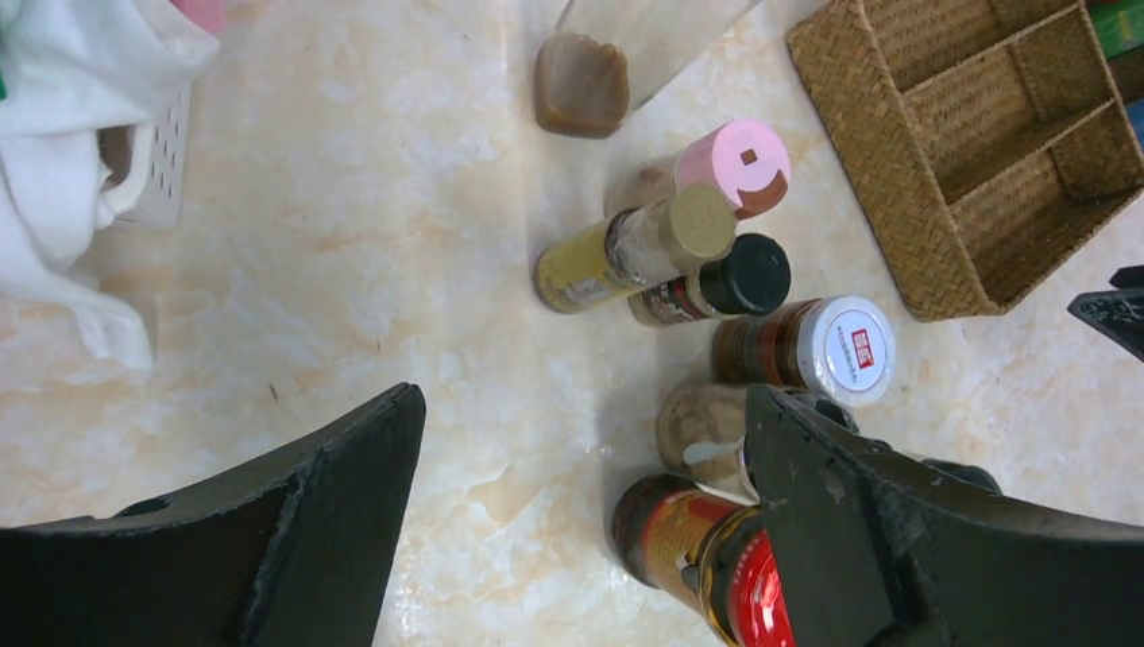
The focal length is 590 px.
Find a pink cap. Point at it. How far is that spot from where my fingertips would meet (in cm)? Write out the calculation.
Where the fingertips would meet: pixel (581, 399), depth ≈ 14.9 cm
Pink cap: pixel (737, 161), depth ≈ 28.0 cm
Ahead = object depth − fingertip depth = 28.0 − 14.9 = 13.1 cm
Right of the fingertips ≈ 7.5 cm
Down from the fingertips ≈ -9.8 cm
Total distance = √(ahead² + right² + down²) = √(13.1² + 7.5² + (-9.8)²) = 18.0 cm
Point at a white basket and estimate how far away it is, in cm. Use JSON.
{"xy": [145, 147], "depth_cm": 21.2}
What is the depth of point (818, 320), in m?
0.305
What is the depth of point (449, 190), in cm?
33.6
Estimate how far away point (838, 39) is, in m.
0.397
